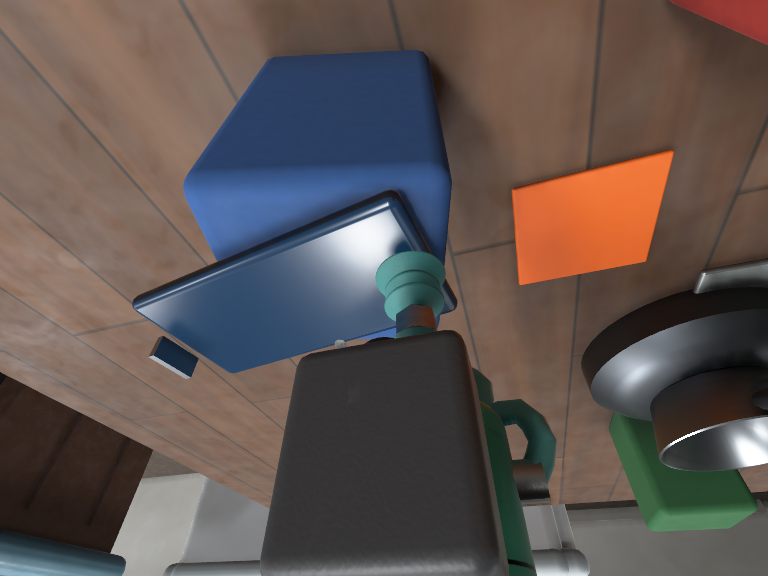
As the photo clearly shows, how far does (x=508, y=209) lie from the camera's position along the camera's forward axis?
279mm

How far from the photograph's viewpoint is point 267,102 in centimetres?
15.9

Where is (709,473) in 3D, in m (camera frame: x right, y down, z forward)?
(0.350, 0.199, 0.411)

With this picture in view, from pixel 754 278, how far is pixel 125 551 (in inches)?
157.88

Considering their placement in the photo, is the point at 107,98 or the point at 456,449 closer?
the point at 456,449

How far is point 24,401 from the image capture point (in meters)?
1.231

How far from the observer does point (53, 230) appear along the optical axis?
11.77 inches

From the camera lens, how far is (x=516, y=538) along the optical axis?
7.0 cm

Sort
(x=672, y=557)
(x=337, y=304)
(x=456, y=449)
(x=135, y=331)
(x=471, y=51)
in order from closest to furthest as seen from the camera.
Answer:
1. (x=456, y=449)
2. (x=337, y=304)
3. (x=471, y=51)
4. (x=135, y=331)
5. (x=672, y=557)

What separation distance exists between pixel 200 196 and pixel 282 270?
0.035 meters

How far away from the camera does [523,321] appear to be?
0.374 m

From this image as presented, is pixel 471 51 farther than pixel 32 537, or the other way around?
pixel 32 537

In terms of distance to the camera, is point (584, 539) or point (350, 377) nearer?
point (350, 377)

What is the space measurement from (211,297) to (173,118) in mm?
152

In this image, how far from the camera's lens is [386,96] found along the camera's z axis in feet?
0.516

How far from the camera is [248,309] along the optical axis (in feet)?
0.496

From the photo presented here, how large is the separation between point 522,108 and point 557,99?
0.77 inches

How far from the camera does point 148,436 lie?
596mm

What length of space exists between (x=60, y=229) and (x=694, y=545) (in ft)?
16.588

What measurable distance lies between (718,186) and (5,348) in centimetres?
68.0

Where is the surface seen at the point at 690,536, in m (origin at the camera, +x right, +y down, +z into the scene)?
(2.842, 2.304, 3.546)

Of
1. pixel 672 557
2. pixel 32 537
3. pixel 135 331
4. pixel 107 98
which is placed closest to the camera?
pixel 107 98

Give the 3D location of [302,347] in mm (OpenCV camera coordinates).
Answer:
(-36, 26, 170)
